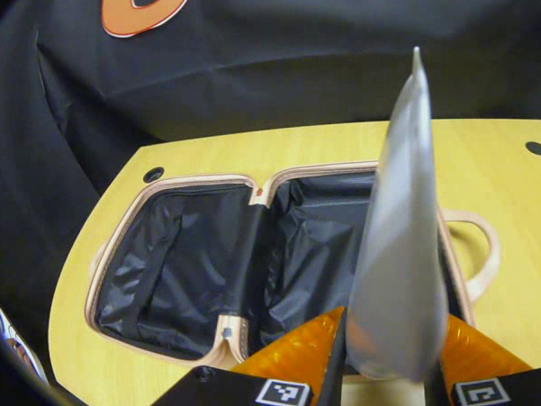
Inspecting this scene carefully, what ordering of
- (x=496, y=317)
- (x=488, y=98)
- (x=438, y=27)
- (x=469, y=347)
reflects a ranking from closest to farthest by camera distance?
(x=469, y=347), (x=496, y=317), (x=438, y=27), (x=488, y=98)

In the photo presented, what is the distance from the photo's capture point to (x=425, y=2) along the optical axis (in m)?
0.321

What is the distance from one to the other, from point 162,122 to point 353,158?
1.531 feet

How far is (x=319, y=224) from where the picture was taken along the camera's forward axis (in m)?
0.363

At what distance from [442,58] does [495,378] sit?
556mm

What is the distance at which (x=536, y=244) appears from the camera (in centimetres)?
25.1

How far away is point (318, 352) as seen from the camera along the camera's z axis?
0.328 feet

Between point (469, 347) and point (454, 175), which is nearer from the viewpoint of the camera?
point (469, 347)

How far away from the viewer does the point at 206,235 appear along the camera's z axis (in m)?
0.360

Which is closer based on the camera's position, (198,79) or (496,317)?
(496,317)

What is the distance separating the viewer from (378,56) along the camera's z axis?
426mm

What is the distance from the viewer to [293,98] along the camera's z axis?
0.535m

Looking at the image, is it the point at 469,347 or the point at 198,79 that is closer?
the point at 469,347

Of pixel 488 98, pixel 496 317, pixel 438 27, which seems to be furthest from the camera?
pixel 488 98

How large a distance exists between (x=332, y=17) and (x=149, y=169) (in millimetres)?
530

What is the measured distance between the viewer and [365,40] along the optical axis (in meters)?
0.408

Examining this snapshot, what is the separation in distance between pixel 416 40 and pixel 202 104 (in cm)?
45.6

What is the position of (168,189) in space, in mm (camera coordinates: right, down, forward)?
(-167, -21, 440)

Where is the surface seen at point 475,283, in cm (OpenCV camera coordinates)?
(19.7, 9.9, 22.2)

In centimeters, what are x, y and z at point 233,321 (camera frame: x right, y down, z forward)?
(-4.2, 11.8, 23.8)

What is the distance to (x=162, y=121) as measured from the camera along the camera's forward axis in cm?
63.6

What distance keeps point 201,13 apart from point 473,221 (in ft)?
2.012

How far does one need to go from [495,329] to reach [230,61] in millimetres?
637
